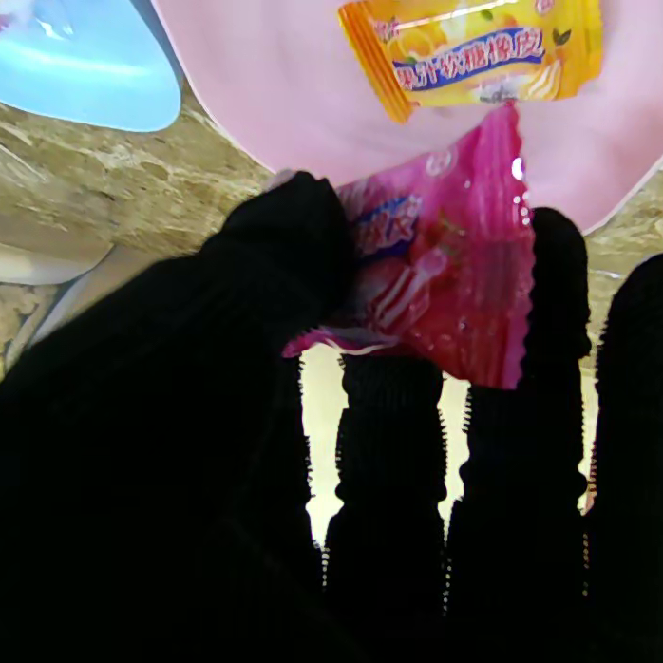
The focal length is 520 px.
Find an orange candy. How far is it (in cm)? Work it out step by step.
Position in the image: (473, 51)
Opposite edges: (358, 61), (600, 61)
Span in the image = 600 - 358 = 242 px
Real span: about 6.5 cm
Distance from the camera = focal length * real span / span in the image = 520 * 6.5 / 242 = 14.0 cm
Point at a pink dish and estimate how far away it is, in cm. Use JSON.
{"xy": [278, 96], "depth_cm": 17.3}
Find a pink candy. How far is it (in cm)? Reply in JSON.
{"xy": [445, 276], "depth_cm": 8.1}
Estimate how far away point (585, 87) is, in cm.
13.7
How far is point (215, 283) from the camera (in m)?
0.06
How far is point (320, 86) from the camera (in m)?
0.17
